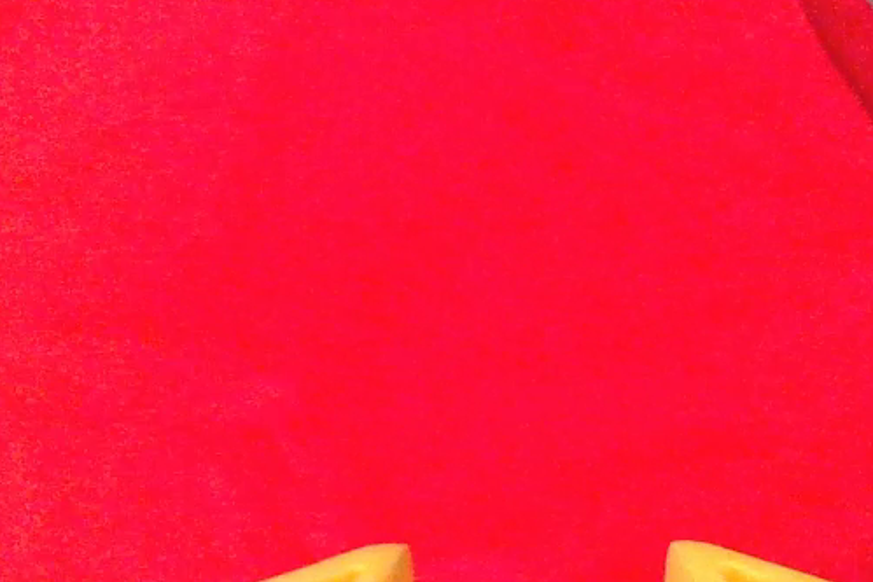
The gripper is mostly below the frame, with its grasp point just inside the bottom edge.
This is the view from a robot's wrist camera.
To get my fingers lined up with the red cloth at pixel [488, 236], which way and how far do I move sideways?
0.016 m to the left
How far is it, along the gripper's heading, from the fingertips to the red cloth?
approximately 0.140 m
